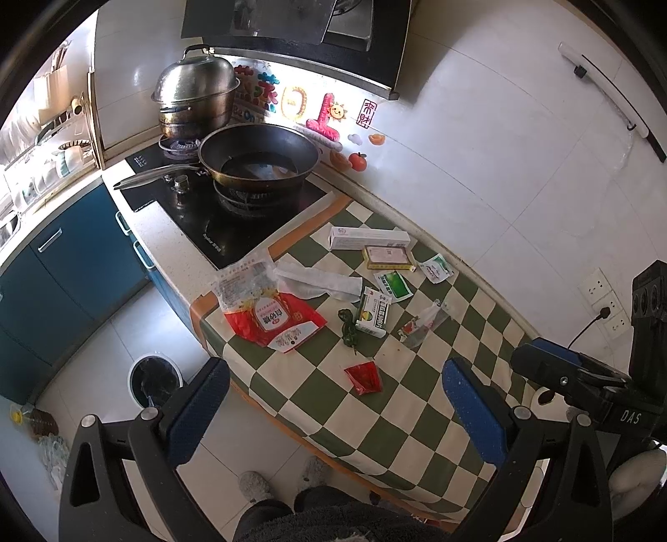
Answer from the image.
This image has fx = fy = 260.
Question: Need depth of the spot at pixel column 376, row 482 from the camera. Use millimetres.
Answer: 412 millimetres

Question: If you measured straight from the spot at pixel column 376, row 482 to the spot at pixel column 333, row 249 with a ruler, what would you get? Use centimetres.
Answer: 55.5 centimetres

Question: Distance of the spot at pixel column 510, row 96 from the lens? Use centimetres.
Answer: 34.3 centimetres

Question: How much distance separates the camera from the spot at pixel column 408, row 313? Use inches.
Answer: 23.0 inches

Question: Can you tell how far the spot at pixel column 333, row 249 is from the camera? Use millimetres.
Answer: 629 millimetres

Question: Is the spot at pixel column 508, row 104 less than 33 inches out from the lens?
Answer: Yep

